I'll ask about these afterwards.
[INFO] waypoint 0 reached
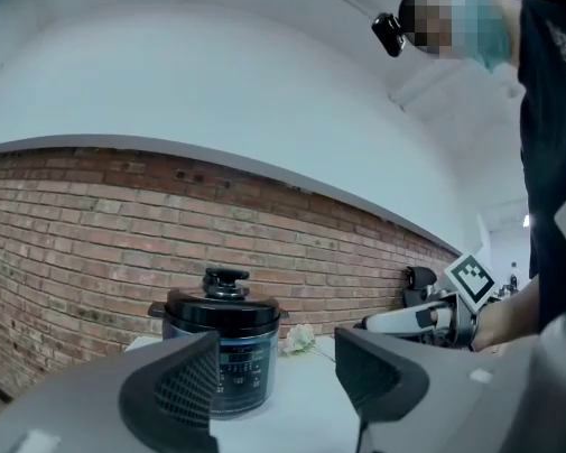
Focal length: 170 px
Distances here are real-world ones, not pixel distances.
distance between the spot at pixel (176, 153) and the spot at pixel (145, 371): 71.1 centimeters
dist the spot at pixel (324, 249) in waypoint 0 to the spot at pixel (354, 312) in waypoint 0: 39.3 centimeters
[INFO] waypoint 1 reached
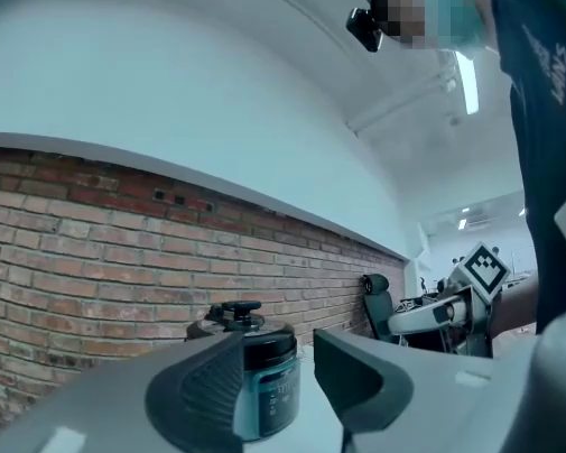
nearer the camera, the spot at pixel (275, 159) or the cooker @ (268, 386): the cooker @ (268, 386)
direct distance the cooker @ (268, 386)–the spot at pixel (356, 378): 24.0 centimeters
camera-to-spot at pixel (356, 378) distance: 6.3 centimeters
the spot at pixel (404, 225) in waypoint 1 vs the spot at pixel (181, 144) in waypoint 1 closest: the spot at pixel (181, 144) in waypoint 1
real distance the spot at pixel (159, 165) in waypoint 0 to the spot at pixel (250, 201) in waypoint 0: 40.6 centimeters
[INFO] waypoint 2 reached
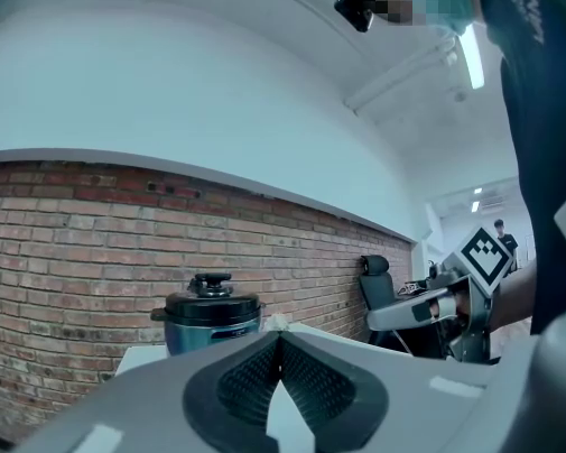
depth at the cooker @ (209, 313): 28.6 centimeters
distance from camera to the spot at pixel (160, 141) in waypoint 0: 48.7 centimeters
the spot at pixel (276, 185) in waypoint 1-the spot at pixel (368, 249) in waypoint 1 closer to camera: the spot at pixel (276, 185) in waypoint 1
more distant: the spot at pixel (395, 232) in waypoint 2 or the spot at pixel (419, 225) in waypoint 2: the spot at pixel (419, 225) in waypoint 2
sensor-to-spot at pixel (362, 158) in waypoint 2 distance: 150.5 centimeters
